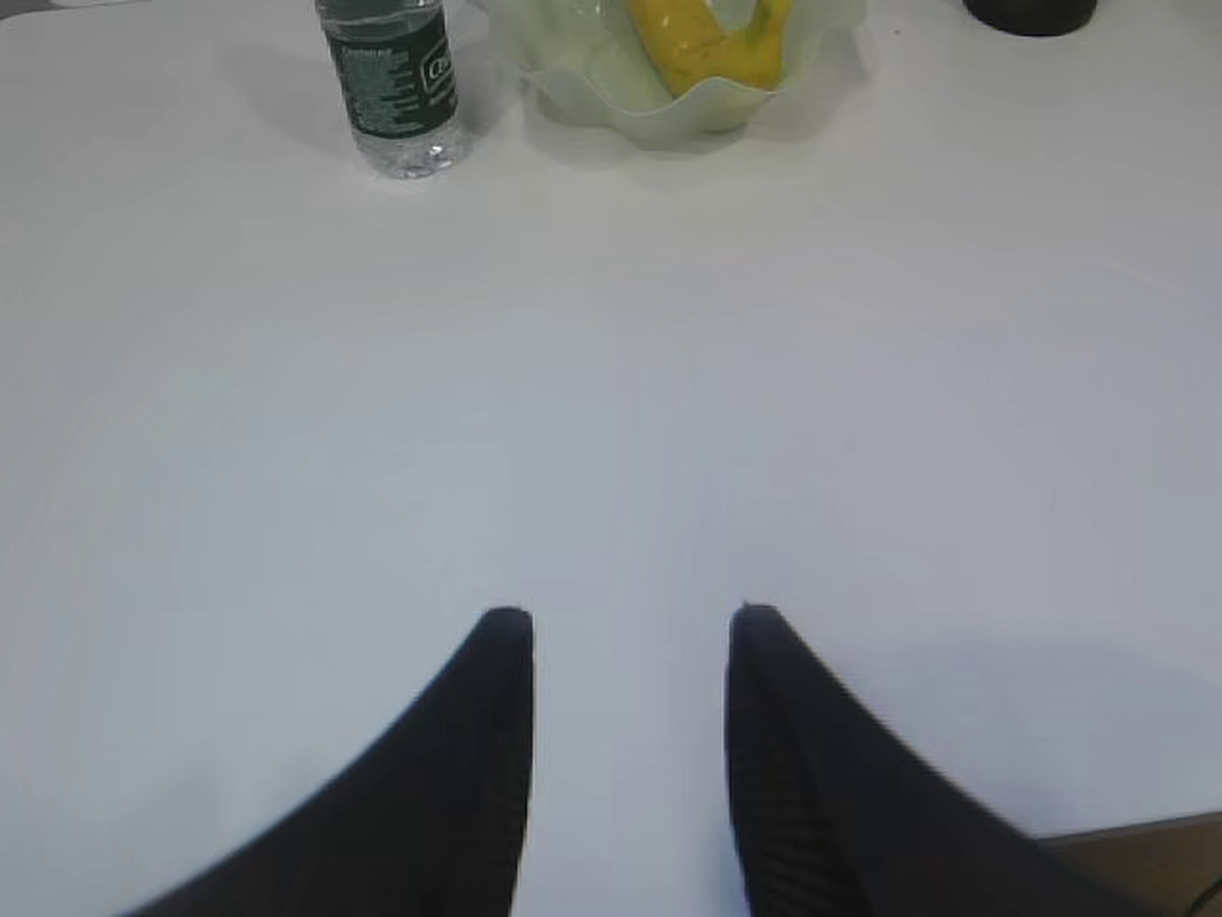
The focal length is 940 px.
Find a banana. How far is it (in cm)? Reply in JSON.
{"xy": [684, 39], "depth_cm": 52.3}
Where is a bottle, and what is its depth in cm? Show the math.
Location: (388, 42)
Opposite edges: (343, 94), (451, 70)
Apparent size = sqrt((451 - 343)**2 + (94 - 70)**2) = 111 px
Physical size ~ 5.5 cm
Distance from the camera = focal length * physical size / apparent size = 940 * 5.5 / 111 = 46.6 cm
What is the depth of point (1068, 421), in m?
0.40
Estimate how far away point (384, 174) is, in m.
0.51
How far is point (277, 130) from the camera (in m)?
0.54
